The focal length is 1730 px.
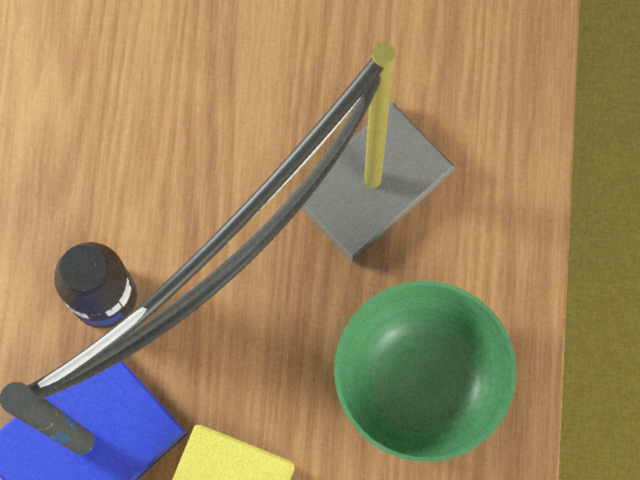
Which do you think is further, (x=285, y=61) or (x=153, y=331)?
(x=285, y=61)

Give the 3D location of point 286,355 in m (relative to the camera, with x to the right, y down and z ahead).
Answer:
(-0.023, 0.080, 1.191)

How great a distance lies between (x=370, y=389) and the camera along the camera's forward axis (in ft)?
3.863

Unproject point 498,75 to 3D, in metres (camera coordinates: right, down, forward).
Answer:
(0.127, -0.117, 1.232)

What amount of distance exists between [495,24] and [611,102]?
0.859 metres

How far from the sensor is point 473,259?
1.204 meters

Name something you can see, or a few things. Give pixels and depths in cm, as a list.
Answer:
- bottle (95, 284): 110.1 cm

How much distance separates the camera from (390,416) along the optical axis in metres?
1.176

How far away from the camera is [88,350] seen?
0.971 meters

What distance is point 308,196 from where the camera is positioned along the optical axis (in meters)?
1.064

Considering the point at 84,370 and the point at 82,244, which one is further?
the point at 82,244

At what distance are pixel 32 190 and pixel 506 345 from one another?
0.350m

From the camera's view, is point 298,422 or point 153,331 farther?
point 298,422

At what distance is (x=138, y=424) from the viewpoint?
1.167m

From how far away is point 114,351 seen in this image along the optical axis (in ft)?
3.310

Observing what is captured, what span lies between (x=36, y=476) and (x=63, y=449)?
0.025 metres

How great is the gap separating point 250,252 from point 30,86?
24.9cm

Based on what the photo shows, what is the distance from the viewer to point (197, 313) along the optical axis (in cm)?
119.8
